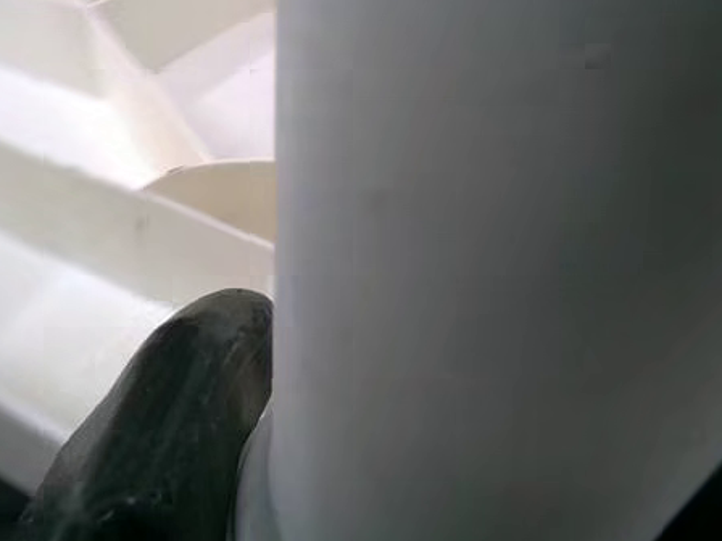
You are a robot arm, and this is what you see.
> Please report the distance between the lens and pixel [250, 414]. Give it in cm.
approx. 7.0cm
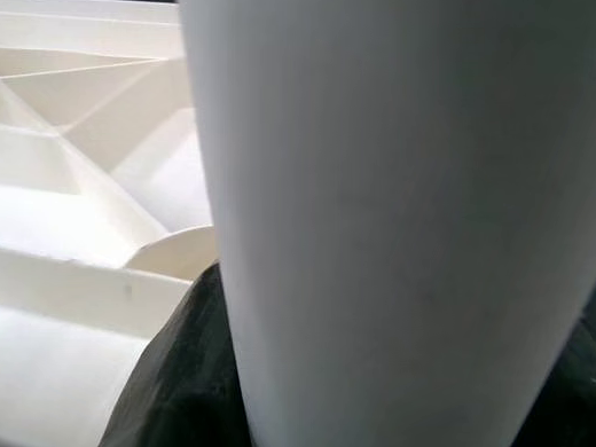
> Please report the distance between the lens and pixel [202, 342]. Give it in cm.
approx. 6.2cm
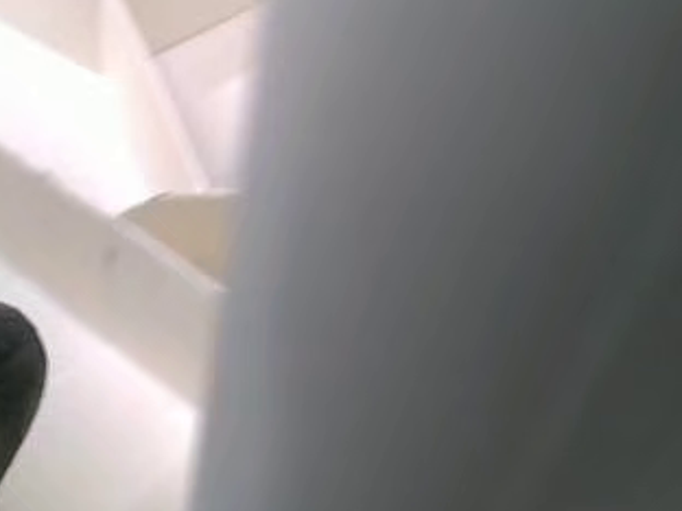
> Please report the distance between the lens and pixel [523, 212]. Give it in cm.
approx. 8.2cm
